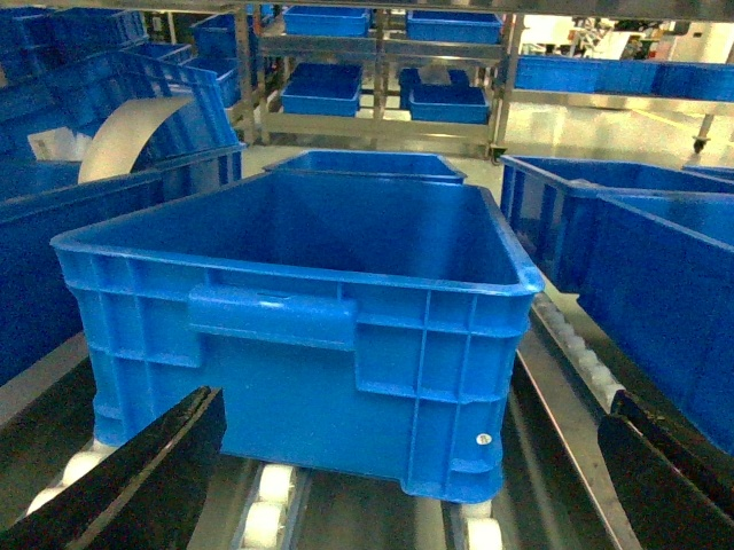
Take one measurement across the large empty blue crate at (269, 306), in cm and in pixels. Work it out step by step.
Real size ≈ 31.1 cm
Opposite edges: (63, 273), (517, 347)
Size in the image = √((517 − 63)² + (347 − 273)²) = 460 px
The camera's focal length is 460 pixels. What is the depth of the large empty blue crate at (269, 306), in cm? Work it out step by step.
Depth = focal length × real size ÷ size in the image = 460 × 31.1 ÷ 460 = 31.1 cm
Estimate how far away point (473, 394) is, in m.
0.305
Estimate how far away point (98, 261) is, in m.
0.305
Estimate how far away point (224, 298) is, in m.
0.285
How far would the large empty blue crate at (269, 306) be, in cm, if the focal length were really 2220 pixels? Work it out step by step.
Depth = focal length × real size ÷ size in the image = 2220 × 31.1 ÷ 460 = 150.1 cm
